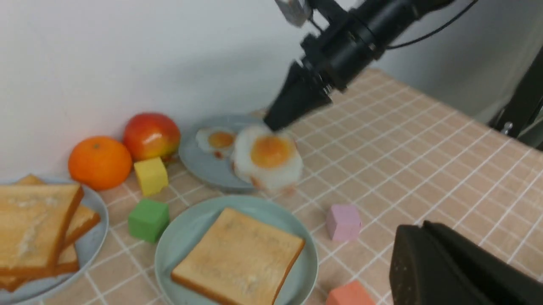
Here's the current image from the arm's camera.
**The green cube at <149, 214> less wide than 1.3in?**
No

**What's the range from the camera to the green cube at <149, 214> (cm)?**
Roughly 45.8cm

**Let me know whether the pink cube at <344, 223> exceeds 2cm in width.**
Yes

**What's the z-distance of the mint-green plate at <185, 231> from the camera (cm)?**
Roughly 47.8cm

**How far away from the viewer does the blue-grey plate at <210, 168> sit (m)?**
Roughly 0.579m

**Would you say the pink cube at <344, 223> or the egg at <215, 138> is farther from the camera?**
The egg

